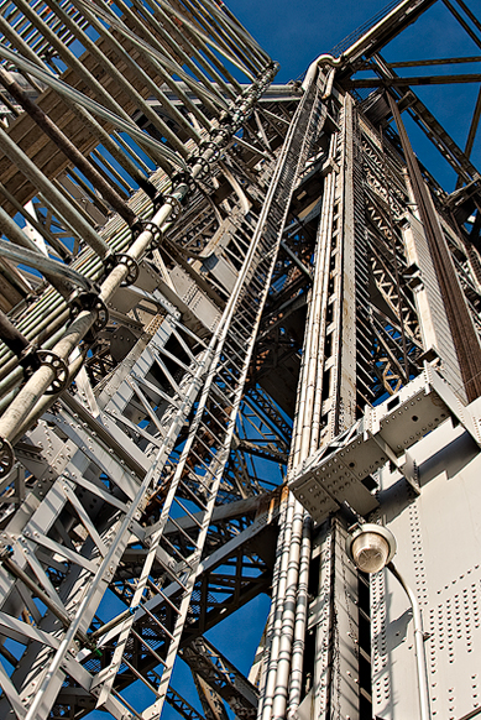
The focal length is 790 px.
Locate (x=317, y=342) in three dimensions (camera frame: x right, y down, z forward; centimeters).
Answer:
(128, -30, 1319)

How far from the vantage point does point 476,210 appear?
1192 inches

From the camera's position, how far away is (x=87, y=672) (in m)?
6.91

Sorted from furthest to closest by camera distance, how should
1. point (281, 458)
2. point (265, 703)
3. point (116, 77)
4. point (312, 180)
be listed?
point (312, 180)
point (281, 458)
point (116, 77)
point (265, 703)

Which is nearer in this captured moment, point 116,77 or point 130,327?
point 116,77

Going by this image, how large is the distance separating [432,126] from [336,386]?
21.9 m

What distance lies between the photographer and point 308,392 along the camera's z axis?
11.9 meters

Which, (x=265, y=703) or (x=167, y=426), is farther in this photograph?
(x=167, y=426)

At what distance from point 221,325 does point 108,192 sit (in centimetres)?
603

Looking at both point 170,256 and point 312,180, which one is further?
point 312,180

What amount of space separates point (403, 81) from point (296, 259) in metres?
11.5

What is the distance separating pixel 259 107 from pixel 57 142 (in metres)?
17.7

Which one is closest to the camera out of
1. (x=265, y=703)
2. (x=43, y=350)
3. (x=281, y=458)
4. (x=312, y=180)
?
(x=43, y=350)

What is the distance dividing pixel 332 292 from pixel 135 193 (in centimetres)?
436

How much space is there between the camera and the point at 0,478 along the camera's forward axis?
4.74m

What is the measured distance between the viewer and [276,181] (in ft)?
58.2

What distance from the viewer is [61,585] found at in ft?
27.8

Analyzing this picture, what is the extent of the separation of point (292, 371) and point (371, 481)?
29.6ft

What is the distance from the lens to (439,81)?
25644 millimetres

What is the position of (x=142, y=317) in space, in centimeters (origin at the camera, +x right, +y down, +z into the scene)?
(-150, -65, 1209)

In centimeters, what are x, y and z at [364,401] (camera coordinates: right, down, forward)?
(202, 68, 1282)

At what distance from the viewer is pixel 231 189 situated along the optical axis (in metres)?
19.0

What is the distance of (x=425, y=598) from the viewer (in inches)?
284
